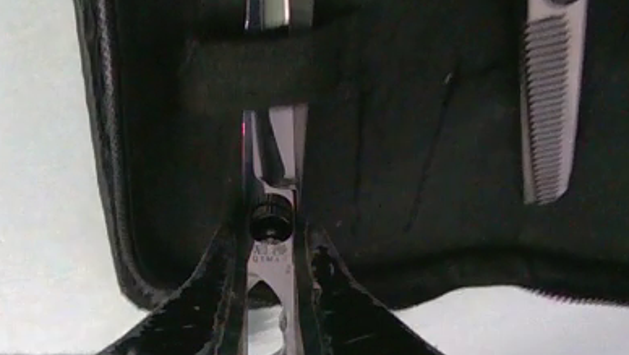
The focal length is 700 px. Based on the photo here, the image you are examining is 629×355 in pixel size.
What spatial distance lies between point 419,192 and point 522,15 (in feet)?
0.167

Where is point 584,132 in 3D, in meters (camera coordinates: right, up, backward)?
(0.060, 0.010, -0.158)

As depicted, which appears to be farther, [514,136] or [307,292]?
[514,136]

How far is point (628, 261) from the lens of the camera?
0.193 meters

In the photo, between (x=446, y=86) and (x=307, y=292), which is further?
(x=446, y=86)

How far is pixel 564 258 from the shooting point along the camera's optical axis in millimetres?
191

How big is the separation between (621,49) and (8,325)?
0.149 m

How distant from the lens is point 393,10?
12.2 cm

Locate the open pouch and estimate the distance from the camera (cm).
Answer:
(427, 166), 15.7 cm

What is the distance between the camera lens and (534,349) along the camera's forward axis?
272 millimetres

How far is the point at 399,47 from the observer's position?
0.422 feet

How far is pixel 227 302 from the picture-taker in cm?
9.5

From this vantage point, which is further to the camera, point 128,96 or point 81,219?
point 81,219

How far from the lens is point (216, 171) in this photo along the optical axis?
135mm

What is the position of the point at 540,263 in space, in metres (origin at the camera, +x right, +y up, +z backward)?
(0.060, -0.023, -0.190)

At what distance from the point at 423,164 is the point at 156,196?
6.0cm

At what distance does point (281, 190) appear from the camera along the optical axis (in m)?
0.134

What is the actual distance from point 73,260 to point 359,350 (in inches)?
3.75

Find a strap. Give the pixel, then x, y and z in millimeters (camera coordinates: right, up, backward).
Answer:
(224, 72), at (-15, 17, -114)
